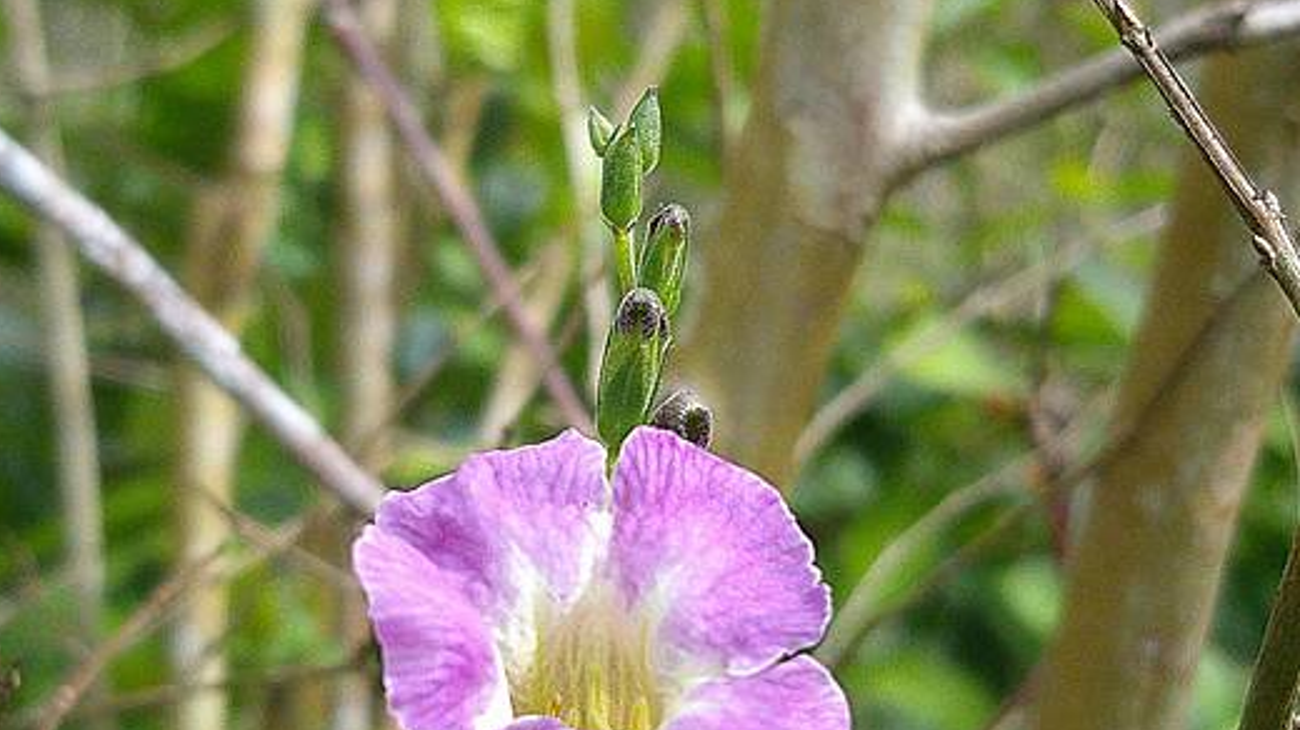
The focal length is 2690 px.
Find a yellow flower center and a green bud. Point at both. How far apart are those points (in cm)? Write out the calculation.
Yellow flower center: at (593, 668), depth ≈ 18.1 cm
Green bud: at (631, 366), depth ≈ 18.0 cm
Offset across the image ≈ 2.0 cm
Depth offset = 18.1 - 18.0 = 0.1 cm
Straight-line distance = √(offset across the image² + depth offset²) = √(2.0² + 0.1²) = 2.0 cm
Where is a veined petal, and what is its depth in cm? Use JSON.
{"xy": [476, 578], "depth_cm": 17.3}
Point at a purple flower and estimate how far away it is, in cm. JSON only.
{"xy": [608, 663], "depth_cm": 18.1}
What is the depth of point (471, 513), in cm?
17.3
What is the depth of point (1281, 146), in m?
0.269
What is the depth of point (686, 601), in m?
0.174
